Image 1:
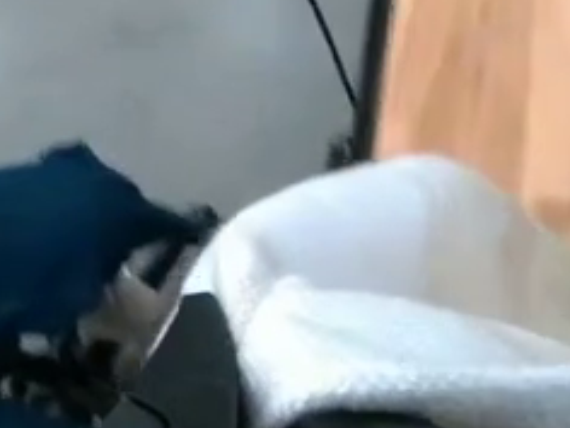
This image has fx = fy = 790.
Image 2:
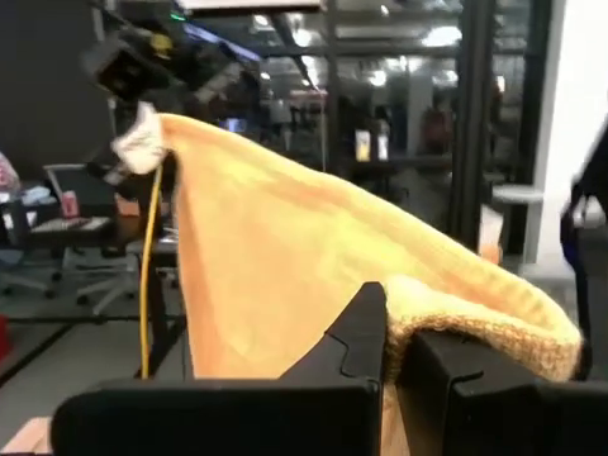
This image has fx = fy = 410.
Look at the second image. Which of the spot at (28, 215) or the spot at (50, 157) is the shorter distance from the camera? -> the spot at (28, 215)
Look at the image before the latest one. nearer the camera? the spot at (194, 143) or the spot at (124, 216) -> the spot at (124, 216)
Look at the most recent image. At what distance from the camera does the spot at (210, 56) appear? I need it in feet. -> 1.3 ft
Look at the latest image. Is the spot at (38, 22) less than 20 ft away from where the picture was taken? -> yes
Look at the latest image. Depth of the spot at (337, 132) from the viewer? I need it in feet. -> 10.9 ft
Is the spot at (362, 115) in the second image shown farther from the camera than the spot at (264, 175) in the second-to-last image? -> yes
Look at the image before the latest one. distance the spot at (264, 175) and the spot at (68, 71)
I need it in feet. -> 2.0 ft
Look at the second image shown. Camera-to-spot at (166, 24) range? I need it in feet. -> 1.4 ft
